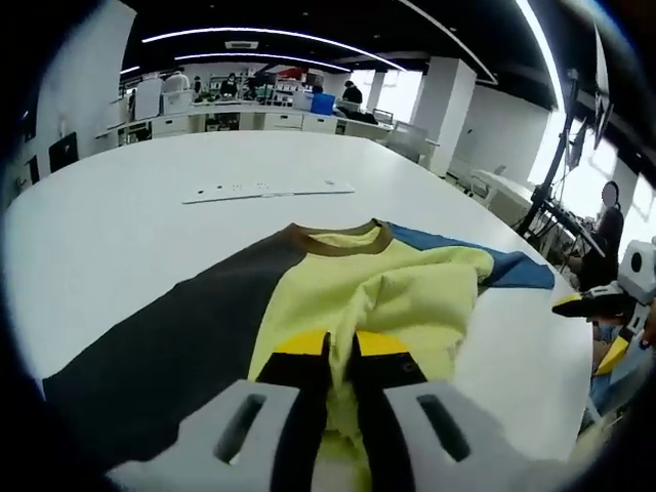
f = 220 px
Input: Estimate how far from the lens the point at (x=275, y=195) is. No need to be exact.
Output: About 32 cm.
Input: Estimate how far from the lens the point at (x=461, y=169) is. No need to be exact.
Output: About 429 cm.
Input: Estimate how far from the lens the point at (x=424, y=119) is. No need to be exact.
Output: About 368 cm.
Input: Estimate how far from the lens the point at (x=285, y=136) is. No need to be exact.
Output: About 69 cm.
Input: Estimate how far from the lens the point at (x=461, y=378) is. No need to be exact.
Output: About 13 cm.
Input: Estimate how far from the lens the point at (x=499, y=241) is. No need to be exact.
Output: About 38 cm.
